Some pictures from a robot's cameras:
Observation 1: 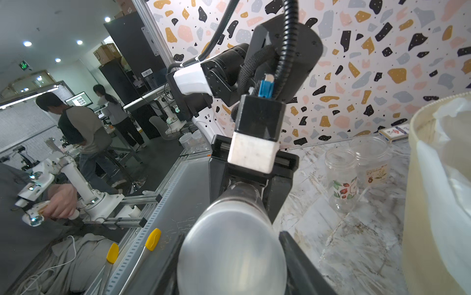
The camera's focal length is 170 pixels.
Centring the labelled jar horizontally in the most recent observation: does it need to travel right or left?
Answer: Left.
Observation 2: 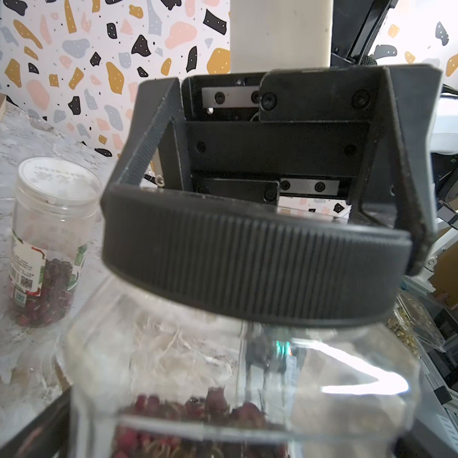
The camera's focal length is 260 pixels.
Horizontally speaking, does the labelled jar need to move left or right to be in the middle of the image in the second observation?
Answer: Right.
